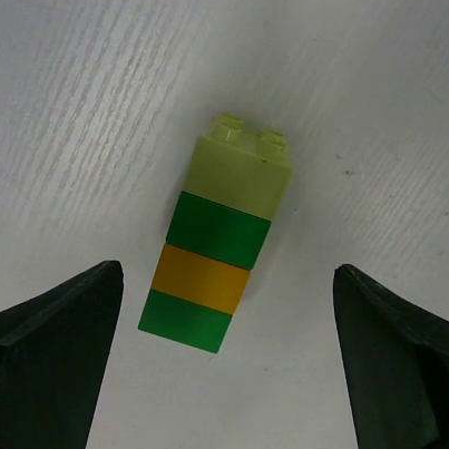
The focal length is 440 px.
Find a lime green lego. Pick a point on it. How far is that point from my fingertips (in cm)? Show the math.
Where the fingertips would meet: at (224, 272), depth ≈ 14.9 cm
Lime green lego: at (241, 166), depth ≈ 13.5 cm
Ahead = object depth − fingertip depth = 13.5 − 14.9 = -1.4 cm
Right of the fingertips ≈ 0.6 cm
Down from the fingertips ≈ -3.4 cm
Distance = √(ahead² + right² + down²) = √((-1.4)² + 0.6² + (-3.4)²) = 3.7 cm
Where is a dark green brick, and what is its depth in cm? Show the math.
Location: (206, 227)
Edges: (172, 216), (261, 246)
Apparent span = √((261 − 172)² + (246 − 216)²) = 94 px
True span ≈ 3.1 cm
Distance from the camera = focal length × true span ÷ apparent span = 440 × 3.1 ÷ 94 = 14.5 cm
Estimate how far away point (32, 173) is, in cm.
17.1
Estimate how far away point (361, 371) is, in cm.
11.3
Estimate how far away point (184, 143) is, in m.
0.165
